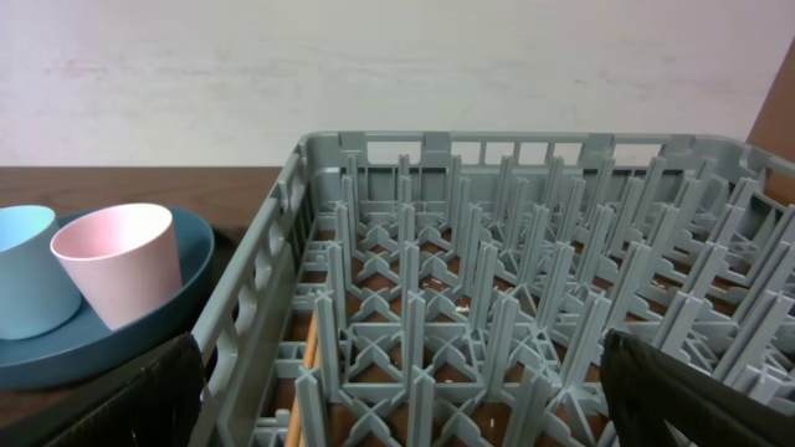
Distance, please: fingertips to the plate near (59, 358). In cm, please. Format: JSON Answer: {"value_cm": 25.7}
